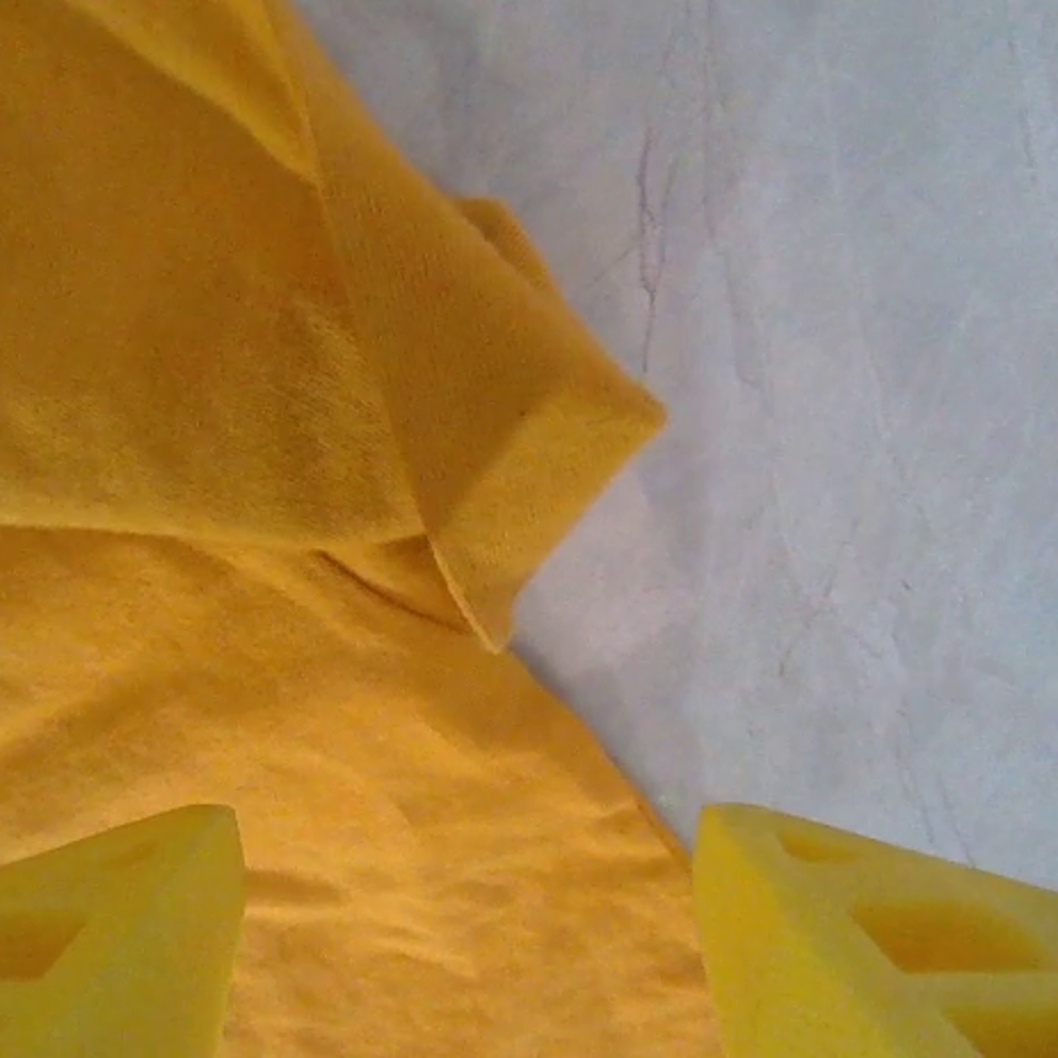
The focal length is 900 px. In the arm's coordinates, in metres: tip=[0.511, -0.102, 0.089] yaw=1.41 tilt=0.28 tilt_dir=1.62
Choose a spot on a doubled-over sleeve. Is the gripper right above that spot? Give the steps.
Doubled-over sleeve: at (202, 350)
Where the gripper would land: (362, 589)
Gap right in the picture ≈ -0.021 m
Gap up in the picture ≈ 0.041 m
Picture right, in the arm's axes = (cos(yaw), sin(yaw)) = (cos(1.41), sin(1.41)) = (0.160, 0.987)
Picture up, in the arm's axes = (-sin(yaw), cos(yaw)) = (-0.987, 0.160)
Move = gap right * picture right + gap up * picture up = -0.021 * (0.160, 0.987) + 0.041 * (-0.987, 0.160) = (-0.044, -0.014) m
New position = tip + move = (0.511, -0.102) + (-0.044, -0.014) = (0.467, -0.116) m
Distance to move = sqrt((-0.044)^2 + (-0.014)^2) = 0.046 m
Lined up (within 0.02 m)? 0.046 >= 0.02, so no
